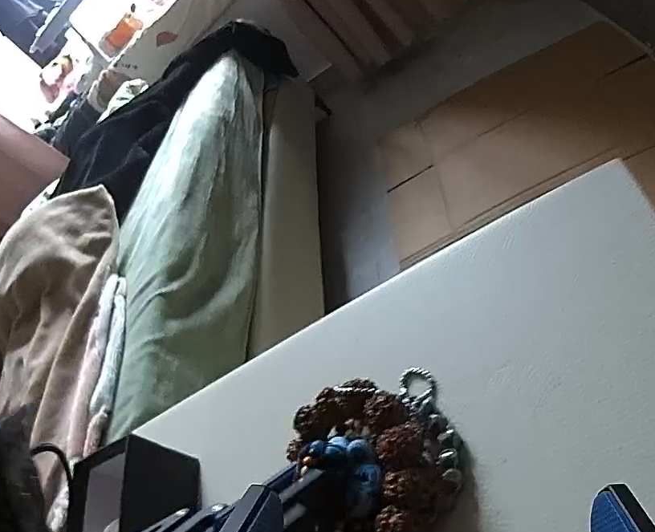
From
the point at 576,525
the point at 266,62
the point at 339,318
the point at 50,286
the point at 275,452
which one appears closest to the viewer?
the point at 576,525

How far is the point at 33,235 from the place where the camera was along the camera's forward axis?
2.252 ft

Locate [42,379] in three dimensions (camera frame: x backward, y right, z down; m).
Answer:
(-0.540, -0.366, 0.118)

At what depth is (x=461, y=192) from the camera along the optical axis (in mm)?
984

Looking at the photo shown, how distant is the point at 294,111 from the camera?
4.255ft

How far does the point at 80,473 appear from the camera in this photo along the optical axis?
0.341 meters

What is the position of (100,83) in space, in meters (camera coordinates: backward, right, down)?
(-1.609, -0.853, -0.695)

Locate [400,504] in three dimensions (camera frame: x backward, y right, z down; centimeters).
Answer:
(-18.0, 2.7, 9.5)

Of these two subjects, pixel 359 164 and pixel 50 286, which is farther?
pixel 359 164

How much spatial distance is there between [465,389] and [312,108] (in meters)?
1.350

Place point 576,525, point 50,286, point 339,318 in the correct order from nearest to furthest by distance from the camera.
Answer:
1. point 576,525
2. point 339,318
3. point 50,286

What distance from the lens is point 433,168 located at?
108.7cm

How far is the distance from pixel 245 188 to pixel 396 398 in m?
0.721

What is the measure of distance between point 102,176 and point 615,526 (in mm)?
1143

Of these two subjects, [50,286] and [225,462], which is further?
[50,286]

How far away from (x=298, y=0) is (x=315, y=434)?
140.4 centimetres

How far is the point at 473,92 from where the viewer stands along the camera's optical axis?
1.160 m

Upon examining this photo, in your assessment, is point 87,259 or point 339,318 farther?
point 87,259

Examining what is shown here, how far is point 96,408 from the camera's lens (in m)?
0.487

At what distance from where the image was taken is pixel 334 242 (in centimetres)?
117.6

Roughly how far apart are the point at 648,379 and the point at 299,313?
673 millimetres

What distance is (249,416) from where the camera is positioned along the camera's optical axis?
0.313 m

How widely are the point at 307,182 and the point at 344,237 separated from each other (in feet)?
0.516
